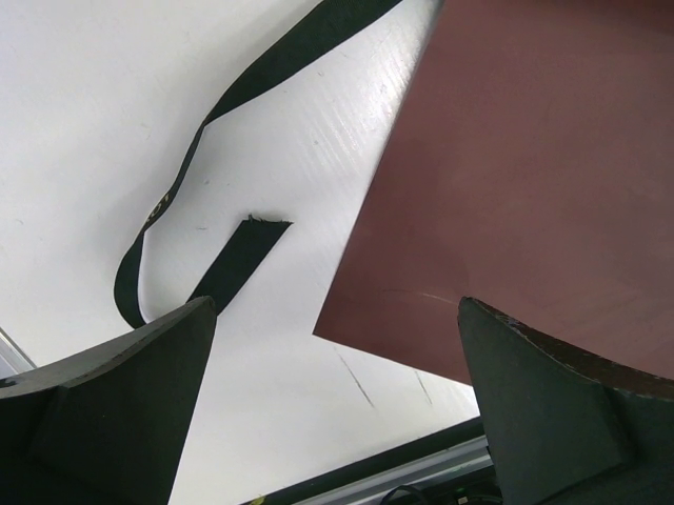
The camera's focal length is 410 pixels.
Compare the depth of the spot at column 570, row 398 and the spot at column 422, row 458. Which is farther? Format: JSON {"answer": "spot at column 422, row 458"}
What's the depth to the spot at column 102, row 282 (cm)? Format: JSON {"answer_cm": 28.2}
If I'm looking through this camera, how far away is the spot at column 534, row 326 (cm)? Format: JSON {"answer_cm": 27.1}
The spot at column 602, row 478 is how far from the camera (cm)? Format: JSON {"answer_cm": 7.1}
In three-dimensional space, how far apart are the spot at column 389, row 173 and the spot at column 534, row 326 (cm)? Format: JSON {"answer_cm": 14.0}
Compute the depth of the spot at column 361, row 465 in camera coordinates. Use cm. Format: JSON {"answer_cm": 33.1}
